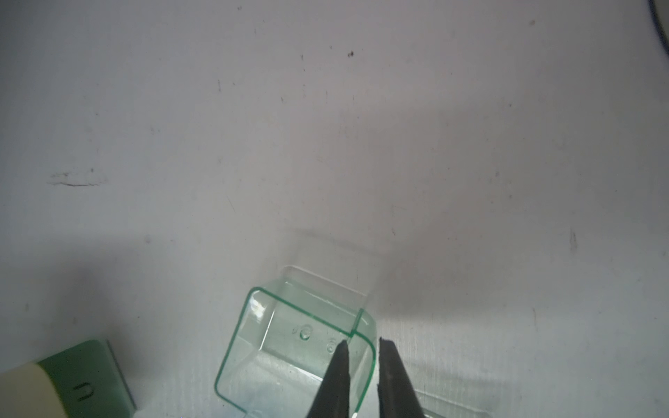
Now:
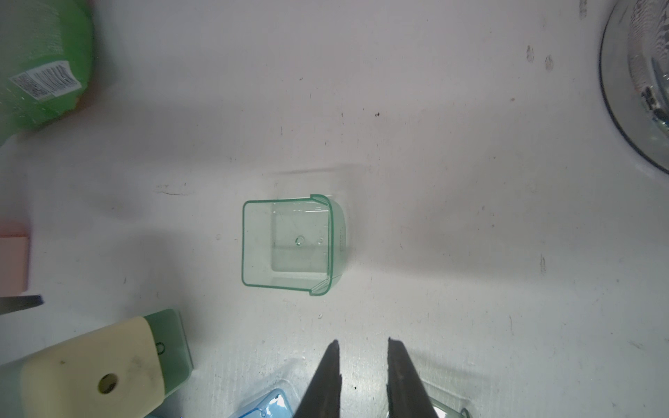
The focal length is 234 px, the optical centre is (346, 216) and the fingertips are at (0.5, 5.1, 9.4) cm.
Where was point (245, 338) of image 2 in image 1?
[200, 365]
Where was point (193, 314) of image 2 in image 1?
[126, 342]
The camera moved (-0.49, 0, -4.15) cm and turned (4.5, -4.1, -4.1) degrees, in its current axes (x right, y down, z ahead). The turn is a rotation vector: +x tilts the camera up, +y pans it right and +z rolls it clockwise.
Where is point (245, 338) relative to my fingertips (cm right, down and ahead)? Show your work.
Same point in image 1: (200, 365)
Lens distortion: small
With the camera's turn undone = (200, 365) rotated by (-4.5, 4.1, 4.1) degrees = (205, 374)
Shift in x = 205 - 245 = -40 px
Pixels from centre = 205 - 346 = -141 px
Depth = (focal length × move right - pixels from centre × move ahead) / shift = (234 × (-0.49) - (-141) × (-4.15)) / (-40) = (-114.66 - 585.15) / (-40) = -699.81 / (-40) = 17.5 cm
Right of the camera ≈ -7.6 cm
Down from the camera ≈ 8.5 cm
Offset = (right, down, depth) - fingertips = (-7.6, 8.5, 17.5) - (0.5, 5.1, 9.4) = (-8.1, 3.4, 8.1) cm
Would the fingertips close on that exact spot? no
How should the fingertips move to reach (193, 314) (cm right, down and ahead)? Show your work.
Same point in image 1: (126, 342)
Lens distortion: small
With the camera's turn undone = (126, 342) rotated by (-4.5, 4.1, 4.1) degrees = (139, 342)
Shift in x = 139 - 193 = -54 px
Pixels from centre = 139 - 346 = -207 px
Depth = (focal length × move right - pixels from centre × move ahead) / shift = (234 × (-0.49) - (-207) × (-4.15)) / (-54) = (-114.66 - 859.05) / (-54) = -973.71 / (-54) = 18.0 cm
Right of the camera ≈ -11.9 cm
Down from the camera ≈ 7.0 cm
Offset = (right, down, depth) - fingertips = (-11.9, 7.0, 18.0) - (0.5, 5.1, 9.4) = (-12.4, 1.9, 8.6) cm
Would the fingertips close on that exact spot? no
